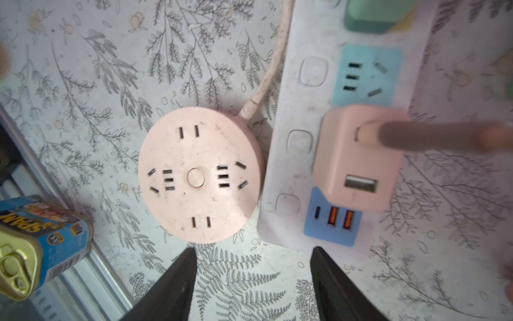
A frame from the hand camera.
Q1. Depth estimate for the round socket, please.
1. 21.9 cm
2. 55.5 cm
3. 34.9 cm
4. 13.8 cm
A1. 4.

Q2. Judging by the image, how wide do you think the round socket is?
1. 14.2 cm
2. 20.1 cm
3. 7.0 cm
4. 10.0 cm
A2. 4.

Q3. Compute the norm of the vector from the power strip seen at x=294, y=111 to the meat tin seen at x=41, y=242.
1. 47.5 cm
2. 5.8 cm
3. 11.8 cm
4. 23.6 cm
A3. 4.

